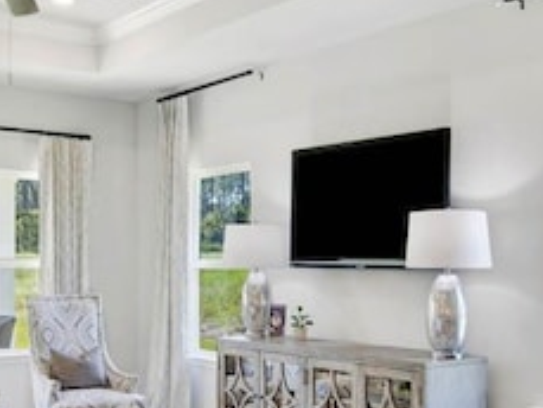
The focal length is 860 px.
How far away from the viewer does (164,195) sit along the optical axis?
6.74m

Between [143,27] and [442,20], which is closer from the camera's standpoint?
[442,20]

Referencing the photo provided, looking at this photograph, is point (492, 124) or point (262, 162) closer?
point (492, 124)

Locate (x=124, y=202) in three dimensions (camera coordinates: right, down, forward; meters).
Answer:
(-1.26, -0.01, 7.24)

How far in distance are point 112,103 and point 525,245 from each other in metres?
3.94

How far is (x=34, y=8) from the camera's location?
3886 mm

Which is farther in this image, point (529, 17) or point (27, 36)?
point (27, 36)

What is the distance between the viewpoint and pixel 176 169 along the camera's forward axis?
665 centimetres

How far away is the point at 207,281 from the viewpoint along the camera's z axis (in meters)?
6.61

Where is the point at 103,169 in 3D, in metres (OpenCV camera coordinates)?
(-1.41, -0.28, 7.12)

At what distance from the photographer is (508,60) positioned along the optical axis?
459 centimetres

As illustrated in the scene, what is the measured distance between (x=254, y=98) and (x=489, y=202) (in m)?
2.09

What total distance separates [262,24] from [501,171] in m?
1.59

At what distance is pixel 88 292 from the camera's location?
6.88 meters

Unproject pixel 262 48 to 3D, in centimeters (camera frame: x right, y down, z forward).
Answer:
(-7, -98, 557)

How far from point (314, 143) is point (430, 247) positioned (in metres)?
1.45

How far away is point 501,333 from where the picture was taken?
453cm

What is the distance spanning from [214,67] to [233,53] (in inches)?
17.1

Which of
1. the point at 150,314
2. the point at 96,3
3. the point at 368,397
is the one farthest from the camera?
the point at 150,314

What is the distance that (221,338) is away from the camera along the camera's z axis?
5.38 metres

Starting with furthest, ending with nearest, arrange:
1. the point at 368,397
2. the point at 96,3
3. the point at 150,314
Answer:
the point at 150,314, the point at 96,3, the point at 368,397

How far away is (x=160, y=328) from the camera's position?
6.68 meters

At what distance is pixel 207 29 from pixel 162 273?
221 cm
